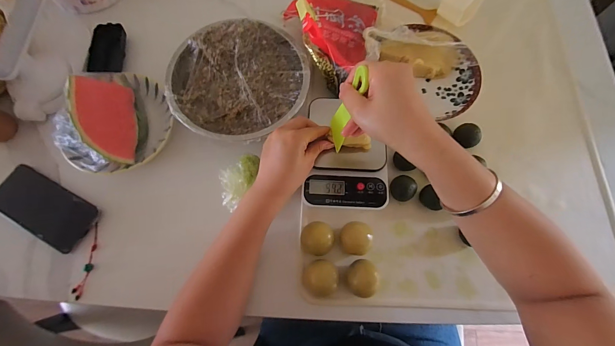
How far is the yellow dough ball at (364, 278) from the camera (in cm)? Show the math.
Edges: (363, 259), (363, 298)
Physical size ≈ 5.5 cm
Size in the image = 298 - 259 = 39 px
Focal length ≈ 290 px
Distance from the camera = focal length × physical size / size in the image = 290 × 5.5 / 39 = 40.9 cm
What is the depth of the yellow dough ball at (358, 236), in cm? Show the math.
Edges: (356, 221), (356, 255)
Physical size ≈ 5.0 cm
Size in the image = 255 - 221 = 34 px
Distance from the camera = focal length × physical size / size in the image = 290 × 5.0 / 34 = 42.6 cm
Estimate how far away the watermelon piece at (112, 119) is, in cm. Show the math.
Edges: (111, 79), (111, 161)
Physical size ≈ 12.9 cm
Size in the image = 161 - 79 = 82 px
Distance from the camera = focal length × physical size / size in the image = 290 × 12.9 / 82 = 45.6 cm
